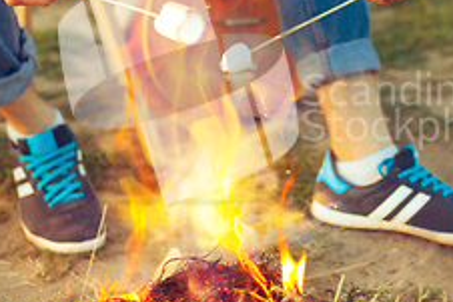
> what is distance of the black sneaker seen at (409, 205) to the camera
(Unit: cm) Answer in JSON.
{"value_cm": 118.3}
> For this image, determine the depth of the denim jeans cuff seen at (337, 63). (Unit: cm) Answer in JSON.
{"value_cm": 115.5}
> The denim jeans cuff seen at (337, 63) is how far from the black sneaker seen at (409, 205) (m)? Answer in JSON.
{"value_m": 0.236}
